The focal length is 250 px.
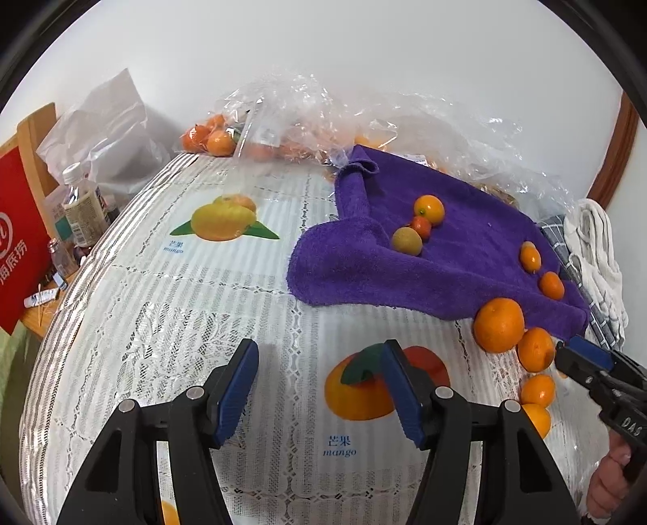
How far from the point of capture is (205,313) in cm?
13.7

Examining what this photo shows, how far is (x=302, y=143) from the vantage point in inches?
10.02

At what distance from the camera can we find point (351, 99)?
1.031ft

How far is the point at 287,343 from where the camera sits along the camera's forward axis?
136 millimetres

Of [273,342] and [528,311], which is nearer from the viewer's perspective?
[273,342]

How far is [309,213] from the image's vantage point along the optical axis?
0.722 ft

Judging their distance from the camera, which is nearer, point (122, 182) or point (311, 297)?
point (311, 297)

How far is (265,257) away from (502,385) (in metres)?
0.21

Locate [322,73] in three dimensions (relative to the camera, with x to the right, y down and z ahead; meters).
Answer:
(0.004, -0.326, 0.292)

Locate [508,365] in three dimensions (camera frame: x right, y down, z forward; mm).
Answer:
(154, 69, 152)

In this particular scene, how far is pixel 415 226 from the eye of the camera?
8.17 inches

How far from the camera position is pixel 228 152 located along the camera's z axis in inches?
10.50

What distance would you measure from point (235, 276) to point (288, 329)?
0.05 m

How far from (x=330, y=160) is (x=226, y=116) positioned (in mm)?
144

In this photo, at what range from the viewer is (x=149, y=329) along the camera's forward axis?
120mm

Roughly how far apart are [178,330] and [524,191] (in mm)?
472

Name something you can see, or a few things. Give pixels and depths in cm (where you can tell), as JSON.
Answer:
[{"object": "red paper bag", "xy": [16, 250]}, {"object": "purple towel", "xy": [445, 259], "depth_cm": 21.2}]
